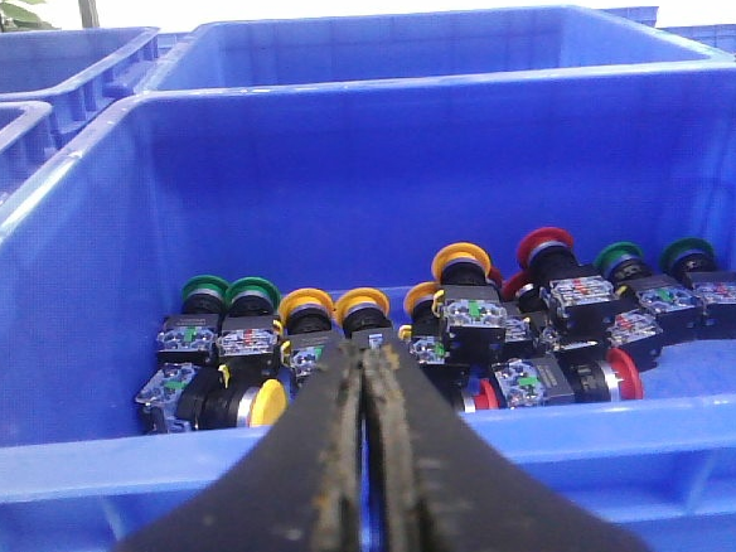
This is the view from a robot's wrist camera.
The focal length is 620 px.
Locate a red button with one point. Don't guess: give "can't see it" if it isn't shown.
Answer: (542, 245)
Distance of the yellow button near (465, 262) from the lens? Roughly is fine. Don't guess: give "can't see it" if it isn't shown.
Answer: 397 mm
